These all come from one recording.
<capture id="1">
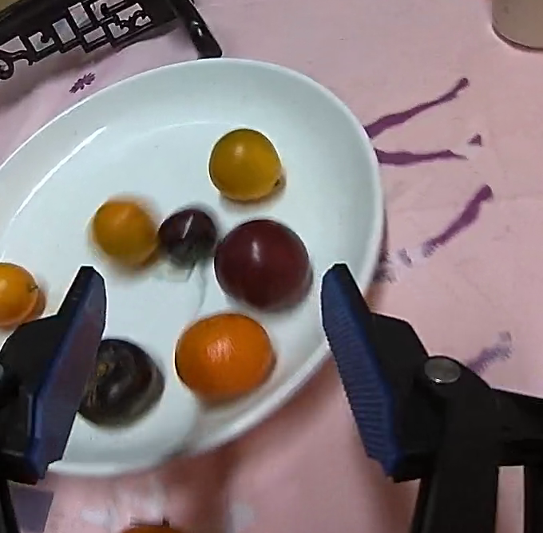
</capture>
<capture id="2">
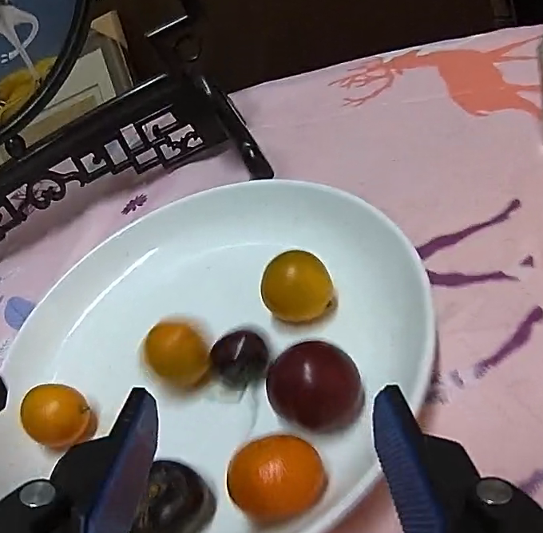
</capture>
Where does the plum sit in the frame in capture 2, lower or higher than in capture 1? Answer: lower
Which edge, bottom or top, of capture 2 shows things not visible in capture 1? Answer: top
